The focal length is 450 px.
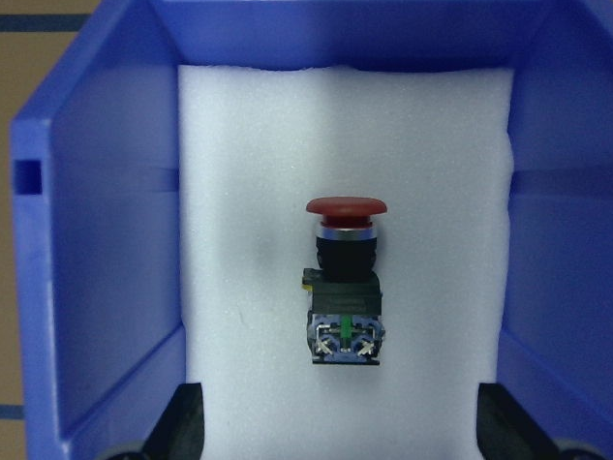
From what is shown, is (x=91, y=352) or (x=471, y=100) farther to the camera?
(x=471, y=100)

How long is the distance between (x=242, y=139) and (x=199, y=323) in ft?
0.333

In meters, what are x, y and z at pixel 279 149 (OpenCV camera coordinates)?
(-0.014, -0.042, 0.235)

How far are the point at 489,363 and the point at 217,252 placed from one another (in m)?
0.157

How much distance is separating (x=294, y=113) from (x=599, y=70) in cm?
13.3

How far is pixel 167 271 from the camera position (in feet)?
0.735

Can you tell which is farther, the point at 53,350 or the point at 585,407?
the point at 585,407

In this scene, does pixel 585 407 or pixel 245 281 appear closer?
pixel 585 407

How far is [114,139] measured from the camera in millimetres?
170

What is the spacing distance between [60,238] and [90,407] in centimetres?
6.1

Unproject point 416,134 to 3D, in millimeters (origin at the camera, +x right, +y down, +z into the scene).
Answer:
(57, -49, 231)

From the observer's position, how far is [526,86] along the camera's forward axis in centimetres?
21.3

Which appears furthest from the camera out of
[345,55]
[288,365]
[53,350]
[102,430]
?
[288,365]

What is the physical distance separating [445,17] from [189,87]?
0.129 metres

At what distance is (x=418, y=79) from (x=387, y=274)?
102mm

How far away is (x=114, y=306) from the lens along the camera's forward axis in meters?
0.171

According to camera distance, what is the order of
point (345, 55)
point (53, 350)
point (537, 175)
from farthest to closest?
point (345, 55) > point (537, 175) > point (53, 350)

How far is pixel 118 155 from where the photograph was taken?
0.570ft

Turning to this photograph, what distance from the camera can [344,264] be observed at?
0.690ft

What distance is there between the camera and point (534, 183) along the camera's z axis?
8.16 inches

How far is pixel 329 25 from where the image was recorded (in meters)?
0.208

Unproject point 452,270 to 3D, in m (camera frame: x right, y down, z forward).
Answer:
(0.077, 0.021, 0.237)

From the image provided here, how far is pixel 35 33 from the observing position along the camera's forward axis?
0.262 m
